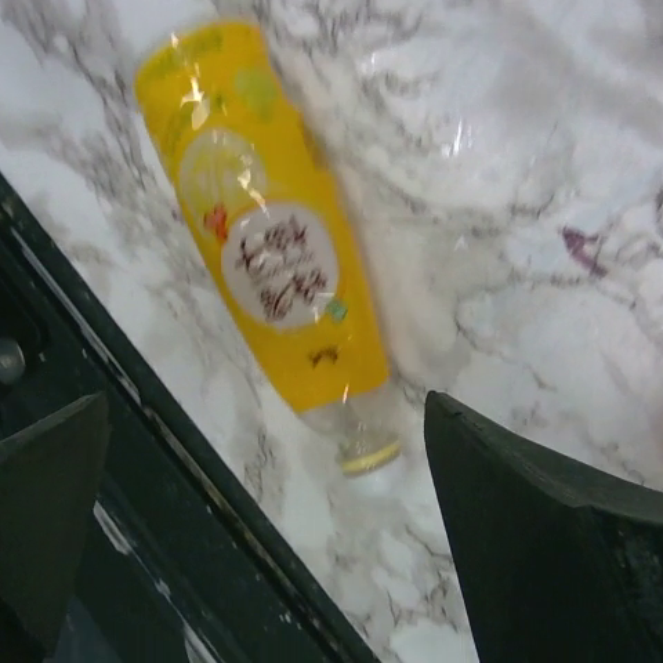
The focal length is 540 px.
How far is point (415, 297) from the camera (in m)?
0.262
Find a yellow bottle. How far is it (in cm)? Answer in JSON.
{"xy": [246, 169], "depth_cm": 22.5}
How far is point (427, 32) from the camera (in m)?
0.249
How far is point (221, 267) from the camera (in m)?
0.239
